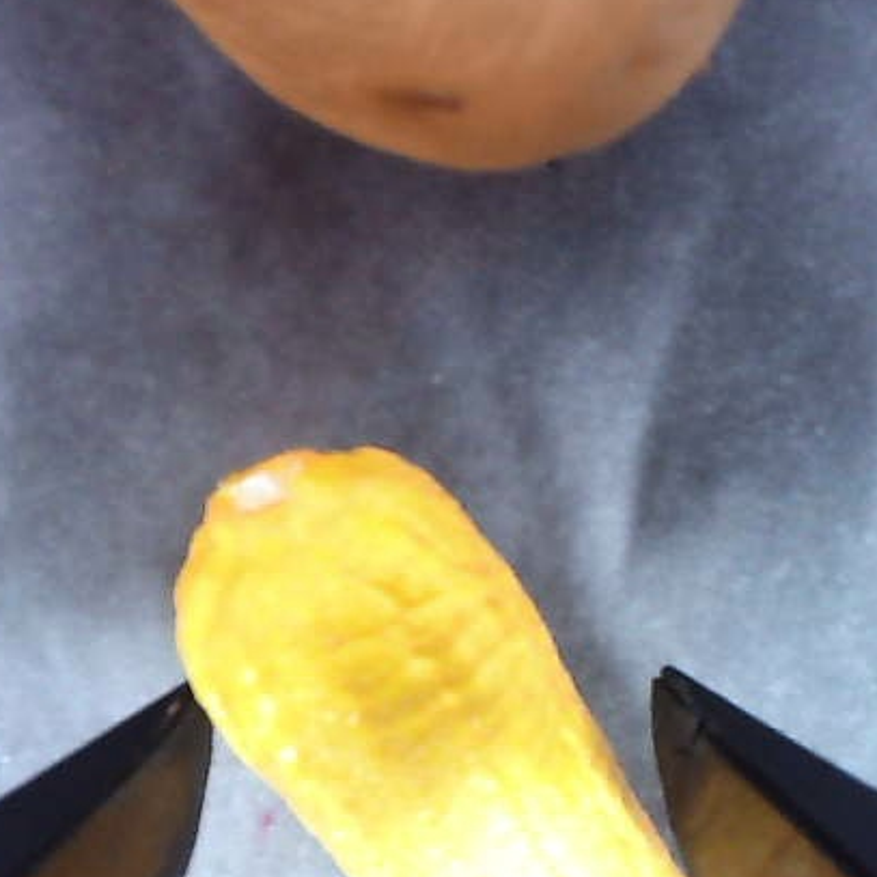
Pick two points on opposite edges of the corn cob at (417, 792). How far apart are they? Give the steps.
Actual size ≈ 3.8 cm
Endpoints: (328, 853), (573, 689)
Size in the image = √((573 − 328)² + (853 − 689)²) = 295 px
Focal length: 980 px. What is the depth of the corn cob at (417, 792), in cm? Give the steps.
Distance from the camera = focal length × actual size ÷ size in the image = 980 × 3.8 ÷ 295 = 12.6 cm
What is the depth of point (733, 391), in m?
0.157
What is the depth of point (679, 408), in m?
0.156
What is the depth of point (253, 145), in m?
0.135
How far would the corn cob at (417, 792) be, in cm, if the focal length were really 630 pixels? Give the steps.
Distance from the camera = focal length × actual size ÷ size in the image = 630 × 3.8 ÷ 295 = 8.1 cm
